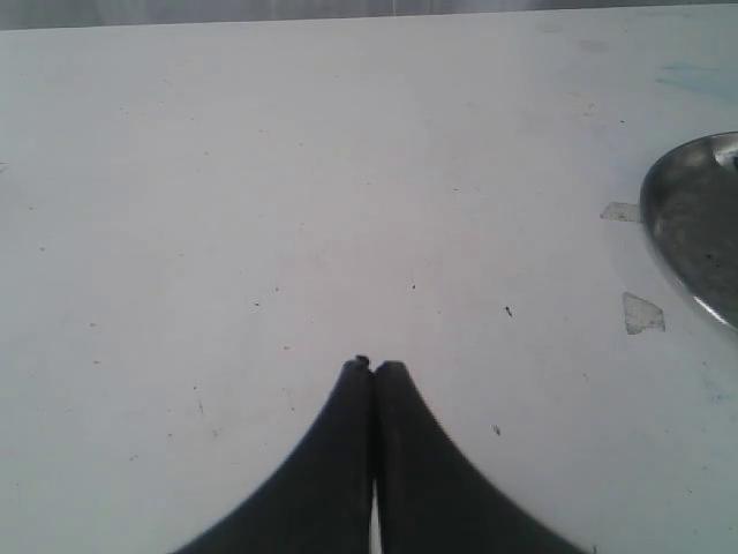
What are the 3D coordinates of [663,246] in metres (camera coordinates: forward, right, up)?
(0.347, 0.179, 0.003)

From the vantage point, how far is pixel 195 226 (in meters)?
0.381

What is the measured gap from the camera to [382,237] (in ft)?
1.201

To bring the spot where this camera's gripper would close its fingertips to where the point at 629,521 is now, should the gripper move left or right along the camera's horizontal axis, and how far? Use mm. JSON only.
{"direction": "right", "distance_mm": 104}

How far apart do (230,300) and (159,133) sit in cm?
21.8

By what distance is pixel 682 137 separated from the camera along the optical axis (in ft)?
1.487

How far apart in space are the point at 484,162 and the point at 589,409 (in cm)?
21.6

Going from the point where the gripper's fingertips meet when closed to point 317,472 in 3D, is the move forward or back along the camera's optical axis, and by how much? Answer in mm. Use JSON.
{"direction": "back", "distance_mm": 44}

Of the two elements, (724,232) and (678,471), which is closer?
(678,471)

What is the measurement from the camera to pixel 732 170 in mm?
406

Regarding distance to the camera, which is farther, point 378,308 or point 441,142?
point 441,142

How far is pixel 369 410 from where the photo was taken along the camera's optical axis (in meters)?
0.093

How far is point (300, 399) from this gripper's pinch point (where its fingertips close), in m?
0.166

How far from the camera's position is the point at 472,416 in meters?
0.266

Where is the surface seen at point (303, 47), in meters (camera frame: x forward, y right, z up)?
(0.621, -0.069, 0.221)

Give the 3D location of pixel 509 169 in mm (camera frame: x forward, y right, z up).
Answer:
(424, 106, 61)

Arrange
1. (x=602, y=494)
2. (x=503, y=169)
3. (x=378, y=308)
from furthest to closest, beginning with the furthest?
1. (x=503, y=169)
2. (x=378, y=308)
3. (x=602, y=494)

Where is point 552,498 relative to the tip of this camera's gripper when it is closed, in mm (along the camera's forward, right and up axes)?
(120, 76, -71)

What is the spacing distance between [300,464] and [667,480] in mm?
226

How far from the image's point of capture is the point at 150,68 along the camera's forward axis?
1.920 feet

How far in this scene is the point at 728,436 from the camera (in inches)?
10.13

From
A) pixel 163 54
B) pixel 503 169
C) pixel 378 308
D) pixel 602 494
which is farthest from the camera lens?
pixel 163 54

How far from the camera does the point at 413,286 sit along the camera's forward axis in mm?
332

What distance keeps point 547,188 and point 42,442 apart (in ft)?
1.108

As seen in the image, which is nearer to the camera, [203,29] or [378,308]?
[378,308]

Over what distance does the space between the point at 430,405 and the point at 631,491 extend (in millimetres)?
90

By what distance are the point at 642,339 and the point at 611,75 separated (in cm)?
34.0
